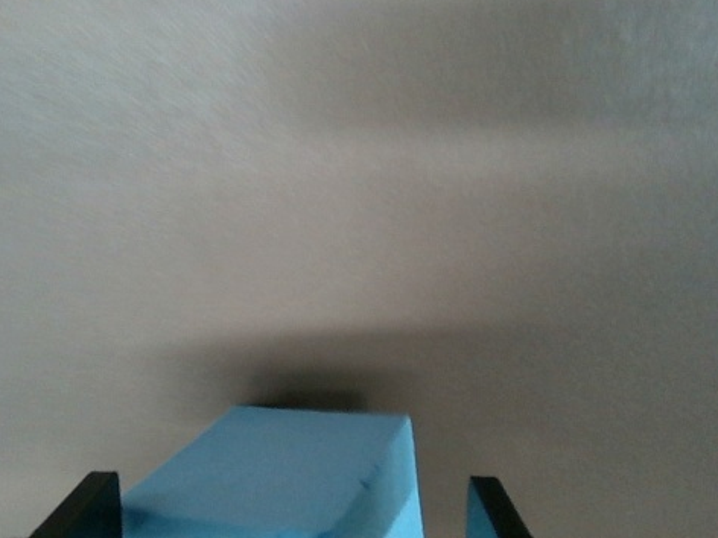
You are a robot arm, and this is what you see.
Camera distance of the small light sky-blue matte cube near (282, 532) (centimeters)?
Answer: 12.2 centimeters.
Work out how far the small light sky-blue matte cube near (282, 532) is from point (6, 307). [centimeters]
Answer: 11.5 centimeters.
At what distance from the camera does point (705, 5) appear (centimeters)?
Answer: 14.5 centimeters.
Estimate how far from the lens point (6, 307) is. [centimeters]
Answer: 17.6 centimeters.
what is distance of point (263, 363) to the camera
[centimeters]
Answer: 17.8 centimeters.
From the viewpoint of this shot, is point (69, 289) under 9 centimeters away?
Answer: No.
